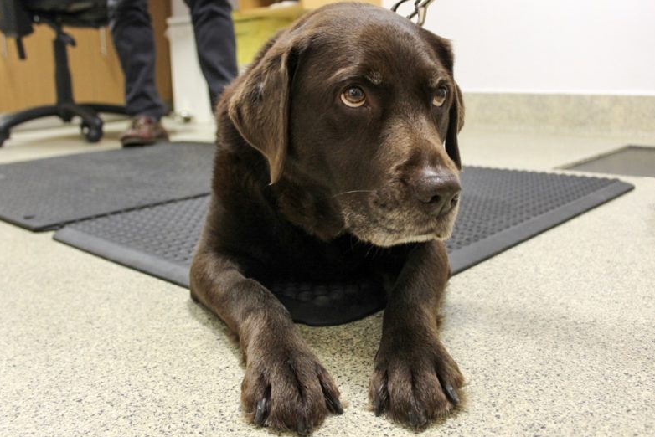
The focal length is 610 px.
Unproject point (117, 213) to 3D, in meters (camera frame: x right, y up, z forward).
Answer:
(-0.68, 0.02, 1.98)

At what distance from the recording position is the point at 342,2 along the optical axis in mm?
1185

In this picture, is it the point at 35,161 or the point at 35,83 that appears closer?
the point at 35,161

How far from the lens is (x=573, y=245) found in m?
1.56

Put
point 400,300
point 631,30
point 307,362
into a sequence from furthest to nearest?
1. point 631,30
2. point 400,300
3. point 307,362

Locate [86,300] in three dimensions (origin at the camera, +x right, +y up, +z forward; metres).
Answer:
(-0.51, -0.17, 1.29)

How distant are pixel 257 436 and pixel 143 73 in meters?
3.22

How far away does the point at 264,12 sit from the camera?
388cm

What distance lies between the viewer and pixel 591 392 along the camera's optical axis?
850 millimetres

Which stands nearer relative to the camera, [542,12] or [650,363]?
[650,363]

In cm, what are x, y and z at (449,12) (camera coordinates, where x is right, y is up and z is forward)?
(75, 127, 373)

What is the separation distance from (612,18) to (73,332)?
298cm

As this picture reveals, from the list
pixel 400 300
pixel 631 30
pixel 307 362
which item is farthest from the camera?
pixel 631 30

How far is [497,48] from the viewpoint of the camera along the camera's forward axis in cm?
358

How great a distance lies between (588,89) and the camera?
3252 mm

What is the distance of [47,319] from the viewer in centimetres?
119

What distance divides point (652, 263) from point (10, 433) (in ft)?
4.40

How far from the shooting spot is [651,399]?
83 centimetres

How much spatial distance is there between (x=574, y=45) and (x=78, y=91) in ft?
13.9

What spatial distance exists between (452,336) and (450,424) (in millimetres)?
280

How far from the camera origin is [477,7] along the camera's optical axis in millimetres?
3607

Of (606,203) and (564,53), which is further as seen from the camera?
(564,53)

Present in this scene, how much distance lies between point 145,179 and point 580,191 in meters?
1.67
